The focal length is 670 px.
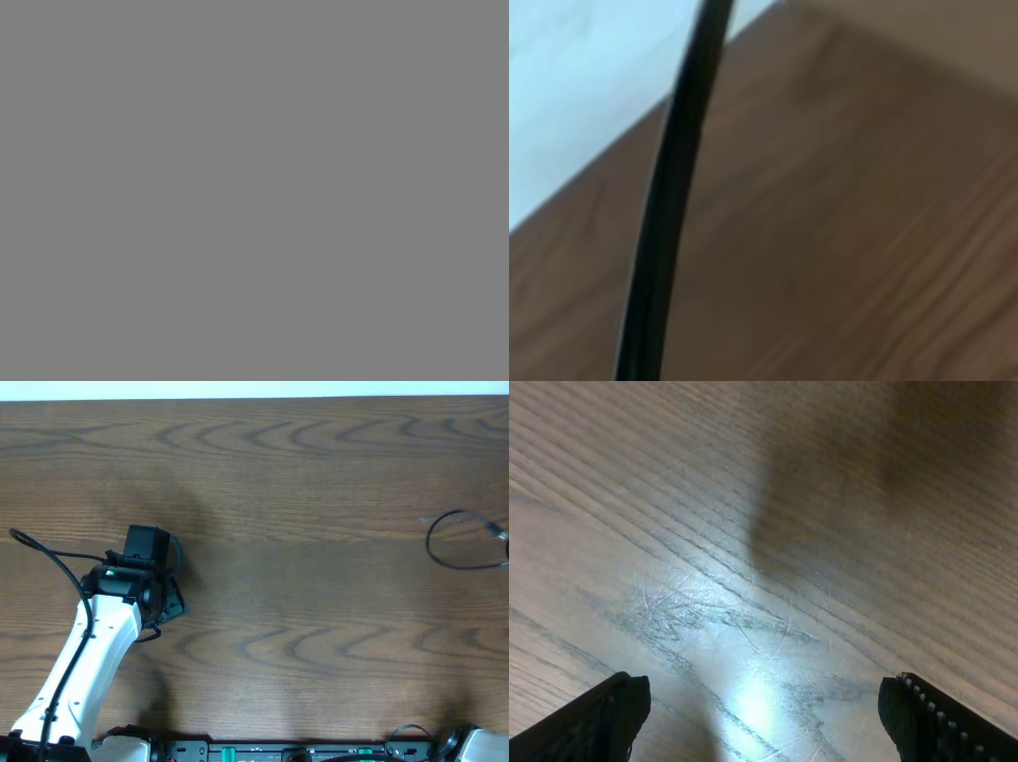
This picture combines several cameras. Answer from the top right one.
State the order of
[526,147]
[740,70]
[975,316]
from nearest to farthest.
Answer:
[975,316] < [526,147] < [740,70]

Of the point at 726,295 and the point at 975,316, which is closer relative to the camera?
the point at 975,316

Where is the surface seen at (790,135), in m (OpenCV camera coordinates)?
(0.017, -0.042, 0.532)

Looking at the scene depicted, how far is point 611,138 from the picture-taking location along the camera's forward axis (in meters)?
0.560

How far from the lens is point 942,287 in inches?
17.30

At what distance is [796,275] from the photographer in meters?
0.460

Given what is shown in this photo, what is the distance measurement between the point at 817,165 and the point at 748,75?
11.4cm

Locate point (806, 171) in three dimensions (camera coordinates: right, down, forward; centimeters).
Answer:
(2.8, -1.3, 50.8)

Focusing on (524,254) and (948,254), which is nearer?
(948,254)

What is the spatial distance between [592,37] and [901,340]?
0.992 feet

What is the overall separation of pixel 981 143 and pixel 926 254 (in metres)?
0.094

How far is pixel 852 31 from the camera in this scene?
1.911ft

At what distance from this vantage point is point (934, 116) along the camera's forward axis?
1.697ft

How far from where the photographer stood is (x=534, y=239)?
51.6 cm

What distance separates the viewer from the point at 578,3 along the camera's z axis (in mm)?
475

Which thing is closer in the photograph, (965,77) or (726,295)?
(726,295)

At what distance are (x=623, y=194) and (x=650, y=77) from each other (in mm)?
104

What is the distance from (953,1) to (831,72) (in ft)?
0.329

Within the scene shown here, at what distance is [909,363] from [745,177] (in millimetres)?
180

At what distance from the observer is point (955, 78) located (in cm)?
53.3

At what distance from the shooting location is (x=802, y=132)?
531mm

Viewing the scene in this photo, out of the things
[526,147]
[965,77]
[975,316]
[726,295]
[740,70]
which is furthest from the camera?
[740,70]

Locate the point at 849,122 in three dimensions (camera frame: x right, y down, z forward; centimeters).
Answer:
(6.0, -4.9, 52.8)
